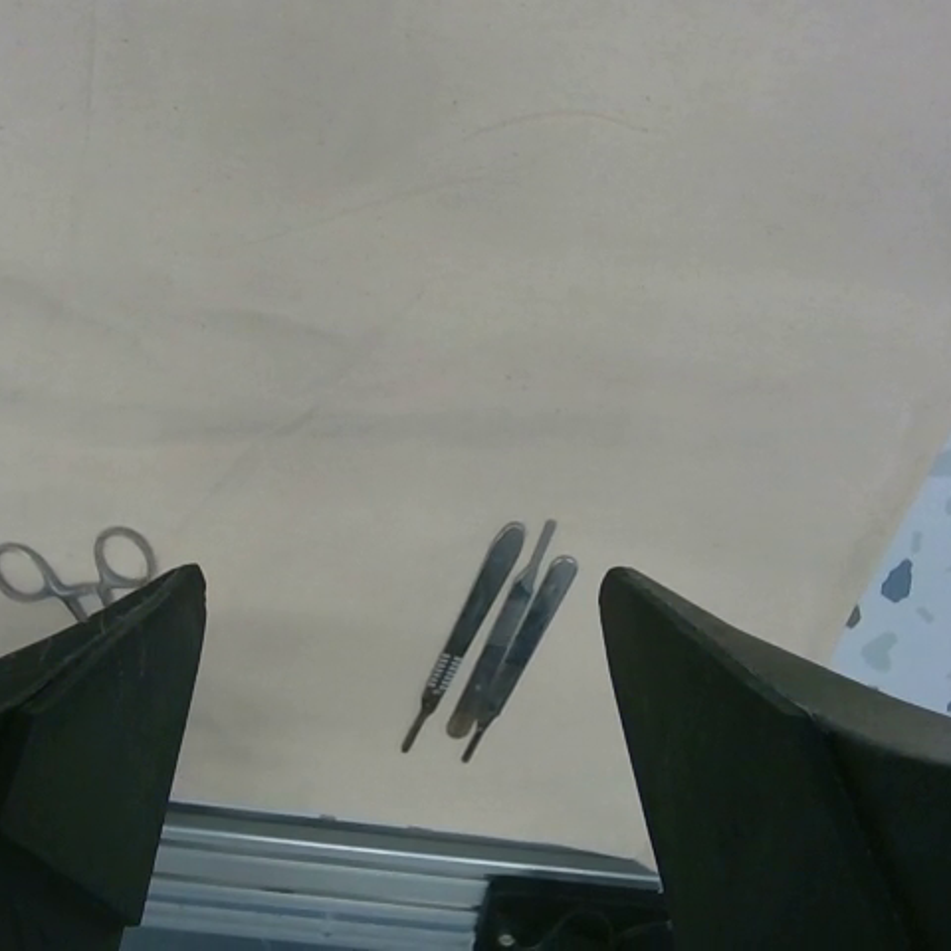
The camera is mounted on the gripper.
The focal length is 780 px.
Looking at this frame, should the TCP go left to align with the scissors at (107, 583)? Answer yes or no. Yes.
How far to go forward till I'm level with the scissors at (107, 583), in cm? 9.6 centimetres from the fingertips.
